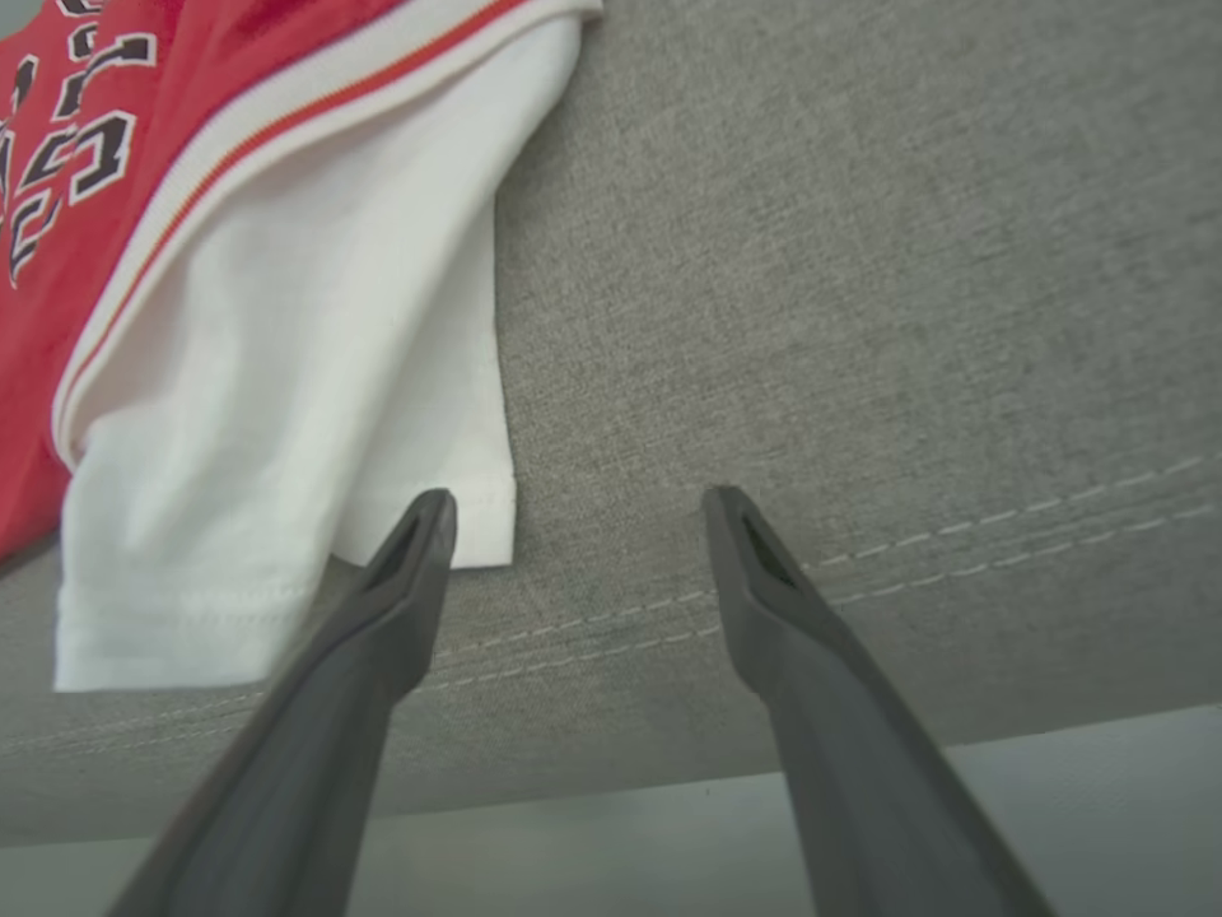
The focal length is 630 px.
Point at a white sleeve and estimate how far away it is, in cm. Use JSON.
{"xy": [293, 392], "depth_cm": 11.5}
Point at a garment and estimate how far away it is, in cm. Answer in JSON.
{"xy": [117, 119], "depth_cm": 16.3}
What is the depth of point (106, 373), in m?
0.12
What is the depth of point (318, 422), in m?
0.11
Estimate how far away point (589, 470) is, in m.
0.12
